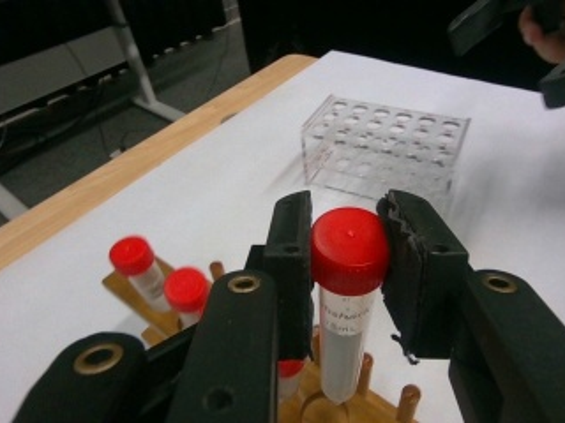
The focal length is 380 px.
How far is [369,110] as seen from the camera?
40.6cm

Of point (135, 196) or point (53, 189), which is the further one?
point (53, 189)

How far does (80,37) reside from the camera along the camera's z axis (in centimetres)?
161.5

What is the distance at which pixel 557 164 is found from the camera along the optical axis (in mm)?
409

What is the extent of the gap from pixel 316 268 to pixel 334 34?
1.438 meters

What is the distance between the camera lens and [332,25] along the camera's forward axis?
1.339 m

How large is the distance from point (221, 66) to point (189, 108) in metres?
0.482

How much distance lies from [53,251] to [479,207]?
0.436 m

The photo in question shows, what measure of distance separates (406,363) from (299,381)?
0.402 ft

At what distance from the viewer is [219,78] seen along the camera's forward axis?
209.1 cm

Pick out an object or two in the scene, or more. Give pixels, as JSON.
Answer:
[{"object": "clear plastic rack", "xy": [385, 147]}]

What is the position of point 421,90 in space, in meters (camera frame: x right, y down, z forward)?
(0.209, -0.182, 0.562)

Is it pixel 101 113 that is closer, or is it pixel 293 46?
pixel 293 46

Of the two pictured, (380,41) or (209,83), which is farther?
(209,83)

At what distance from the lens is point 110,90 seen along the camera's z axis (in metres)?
2.142

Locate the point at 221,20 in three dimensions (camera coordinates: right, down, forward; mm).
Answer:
(-408, -1298, 2631)

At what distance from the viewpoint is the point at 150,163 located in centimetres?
53.7

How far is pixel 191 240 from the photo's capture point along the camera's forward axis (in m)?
0.394
